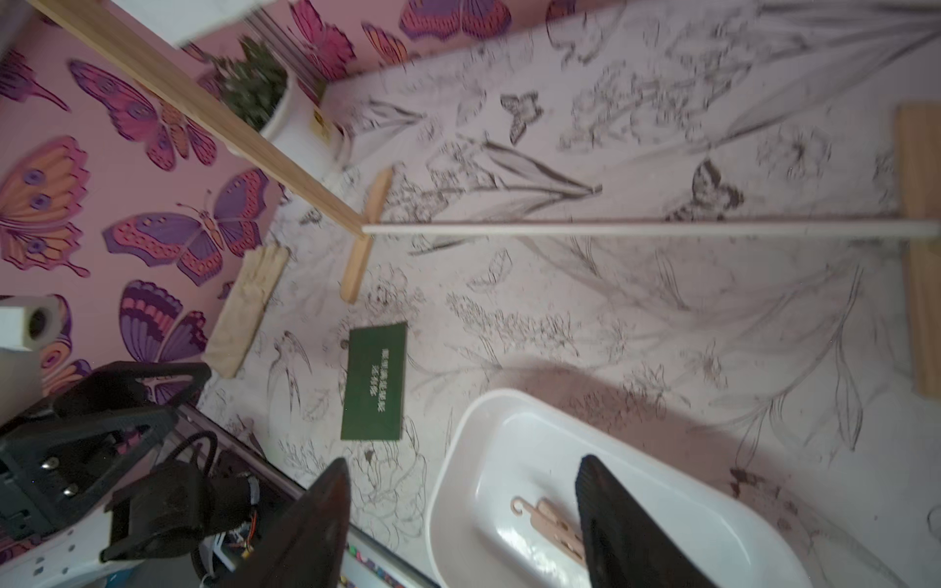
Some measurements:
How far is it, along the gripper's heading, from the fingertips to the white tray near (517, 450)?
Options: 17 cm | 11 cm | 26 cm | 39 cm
17 cm
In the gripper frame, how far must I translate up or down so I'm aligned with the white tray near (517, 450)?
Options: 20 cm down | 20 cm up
20 cm down
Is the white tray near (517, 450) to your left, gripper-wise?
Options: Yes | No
No
